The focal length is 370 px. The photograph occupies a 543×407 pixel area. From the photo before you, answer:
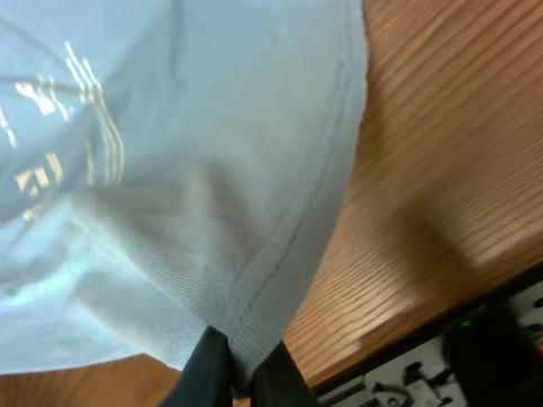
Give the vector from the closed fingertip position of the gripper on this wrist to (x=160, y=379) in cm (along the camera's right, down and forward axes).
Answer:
(-11.9, 16.6, 31.3)

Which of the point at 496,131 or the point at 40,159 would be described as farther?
the point at 40,159

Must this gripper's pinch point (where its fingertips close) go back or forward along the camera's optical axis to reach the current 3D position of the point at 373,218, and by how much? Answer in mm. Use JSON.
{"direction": "forward", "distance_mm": 230}

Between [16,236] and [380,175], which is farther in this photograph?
[16,236]

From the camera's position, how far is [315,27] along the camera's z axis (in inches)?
11.63

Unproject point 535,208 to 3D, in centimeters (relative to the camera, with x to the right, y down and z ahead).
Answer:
(20.4, 0.4, 30.2)

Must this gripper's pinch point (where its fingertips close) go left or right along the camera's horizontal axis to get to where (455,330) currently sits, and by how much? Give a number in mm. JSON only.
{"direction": "right", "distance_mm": 145}

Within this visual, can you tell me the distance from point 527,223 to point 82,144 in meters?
0.403

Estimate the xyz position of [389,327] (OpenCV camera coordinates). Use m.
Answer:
(0.102, 0.108, 0.329)

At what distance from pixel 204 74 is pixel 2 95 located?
8.77 inches

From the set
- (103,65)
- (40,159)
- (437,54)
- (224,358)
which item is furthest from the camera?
(40,159)

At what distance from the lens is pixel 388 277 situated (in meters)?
0.335

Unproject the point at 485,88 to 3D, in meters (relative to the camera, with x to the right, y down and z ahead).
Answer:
(0.159, -0.086, 0.286)

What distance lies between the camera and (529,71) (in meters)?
0.279

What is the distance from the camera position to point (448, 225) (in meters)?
0.316

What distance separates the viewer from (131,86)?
33.2cm

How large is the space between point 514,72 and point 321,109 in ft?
0.454

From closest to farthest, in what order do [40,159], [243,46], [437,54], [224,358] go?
[224,358], [437,54], [243,46], [40,159]

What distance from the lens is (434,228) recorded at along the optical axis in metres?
0.318

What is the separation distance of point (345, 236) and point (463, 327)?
0.111 meters

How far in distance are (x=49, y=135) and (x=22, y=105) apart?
0.042 metres

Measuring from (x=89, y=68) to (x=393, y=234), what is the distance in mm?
317

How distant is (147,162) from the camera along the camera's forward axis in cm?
34.8

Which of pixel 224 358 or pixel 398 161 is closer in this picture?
pixel 224 358

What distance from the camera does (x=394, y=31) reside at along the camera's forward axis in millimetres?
286

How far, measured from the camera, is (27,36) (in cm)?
33.6

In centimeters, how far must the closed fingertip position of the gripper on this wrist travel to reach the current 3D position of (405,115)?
25.7
